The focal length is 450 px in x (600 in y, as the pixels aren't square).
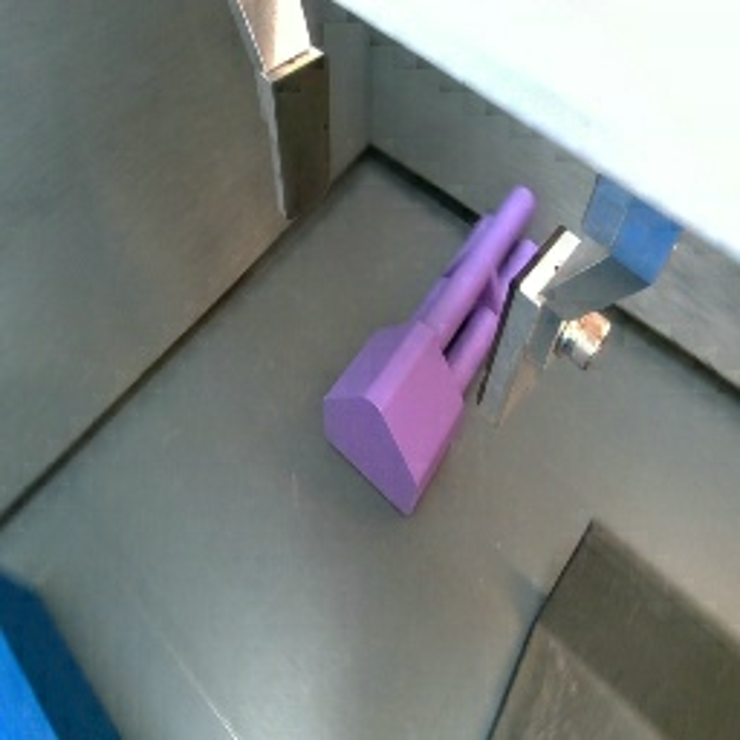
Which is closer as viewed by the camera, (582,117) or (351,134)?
(582,117)

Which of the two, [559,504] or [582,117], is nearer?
[582,117]

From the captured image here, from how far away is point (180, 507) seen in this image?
0.214 meters

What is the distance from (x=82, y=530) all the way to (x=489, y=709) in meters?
0.189

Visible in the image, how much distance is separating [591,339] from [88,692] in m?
0.199

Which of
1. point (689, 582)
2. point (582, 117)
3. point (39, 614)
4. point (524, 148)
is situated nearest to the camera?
point (582, 117)

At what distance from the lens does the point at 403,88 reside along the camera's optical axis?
1.008 feet

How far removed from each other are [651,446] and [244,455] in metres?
0.211

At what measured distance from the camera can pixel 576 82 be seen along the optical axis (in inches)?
2.63

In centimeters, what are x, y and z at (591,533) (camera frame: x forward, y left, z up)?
(17.7, -9.1, -4.8)

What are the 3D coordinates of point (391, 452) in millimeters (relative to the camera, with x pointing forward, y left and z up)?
(192, -13, -25)

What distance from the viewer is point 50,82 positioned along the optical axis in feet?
0.677

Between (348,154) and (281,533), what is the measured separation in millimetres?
198

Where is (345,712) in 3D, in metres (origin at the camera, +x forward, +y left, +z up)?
(0.180, 0.006, -0.102)

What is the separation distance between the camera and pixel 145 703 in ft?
0.588

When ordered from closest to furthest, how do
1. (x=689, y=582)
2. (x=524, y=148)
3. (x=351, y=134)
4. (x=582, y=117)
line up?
(x=582, y=117)
(x=689, y=582)
(x=524, y=148)
(x=351, y=134)

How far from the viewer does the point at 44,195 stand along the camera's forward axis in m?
0.206

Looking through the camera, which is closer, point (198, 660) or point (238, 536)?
point (198, 660)

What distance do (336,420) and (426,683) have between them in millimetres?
92

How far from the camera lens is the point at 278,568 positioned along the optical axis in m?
0.204

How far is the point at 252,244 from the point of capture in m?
0.270

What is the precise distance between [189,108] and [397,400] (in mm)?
168

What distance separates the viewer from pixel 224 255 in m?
0.259
